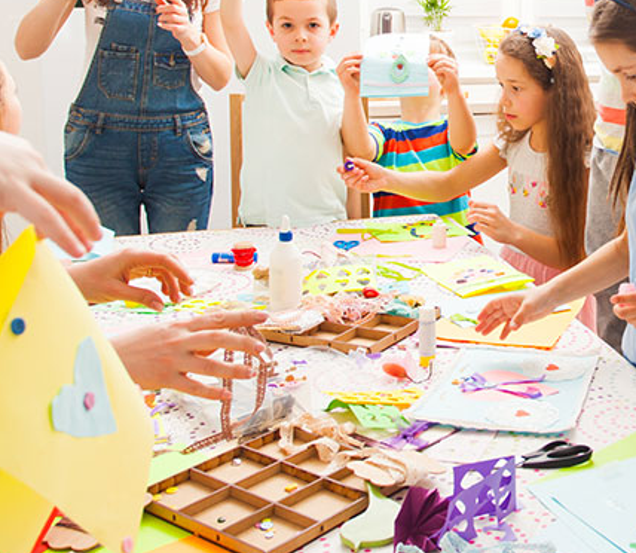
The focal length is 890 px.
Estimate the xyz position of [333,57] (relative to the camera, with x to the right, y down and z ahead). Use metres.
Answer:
(0.07, -0.93, 3.76)

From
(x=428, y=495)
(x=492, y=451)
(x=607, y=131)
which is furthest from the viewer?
(x=607, y=131)

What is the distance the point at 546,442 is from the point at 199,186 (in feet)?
4.47

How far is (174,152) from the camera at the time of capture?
2.25 metres

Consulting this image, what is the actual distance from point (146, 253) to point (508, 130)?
1.45m

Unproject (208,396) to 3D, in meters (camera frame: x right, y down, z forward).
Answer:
(-0.12, 0.13, 0.96)

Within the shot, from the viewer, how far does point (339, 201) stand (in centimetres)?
241

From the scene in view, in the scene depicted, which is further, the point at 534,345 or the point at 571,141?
the point at 571,141

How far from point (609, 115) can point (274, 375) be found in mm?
1146

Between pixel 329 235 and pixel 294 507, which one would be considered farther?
pixel 329 235

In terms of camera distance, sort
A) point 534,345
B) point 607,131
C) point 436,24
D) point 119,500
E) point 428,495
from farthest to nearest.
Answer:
point 436,24 > point 607,131 > point 534,345 > point 428,495 > point 119,500

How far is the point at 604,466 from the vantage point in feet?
3.62

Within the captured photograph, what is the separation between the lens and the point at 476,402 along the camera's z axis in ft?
4.20

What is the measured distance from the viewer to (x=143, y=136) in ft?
7.33

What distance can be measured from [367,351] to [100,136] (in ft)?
3.64

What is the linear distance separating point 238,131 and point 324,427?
175cm

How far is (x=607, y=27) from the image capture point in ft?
4.68

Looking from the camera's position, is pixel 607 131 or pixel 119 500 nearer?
pixel 119 500

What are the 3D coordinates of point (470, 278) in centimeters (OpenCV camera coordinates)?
(30, 0, 181)

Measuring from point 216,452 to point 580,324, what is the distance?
77cm

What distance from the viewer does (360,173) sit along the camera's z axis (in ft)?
7.31

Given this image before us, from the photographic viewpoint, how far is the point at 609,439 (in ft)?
3.86

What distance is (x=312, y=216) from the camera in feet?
7.74
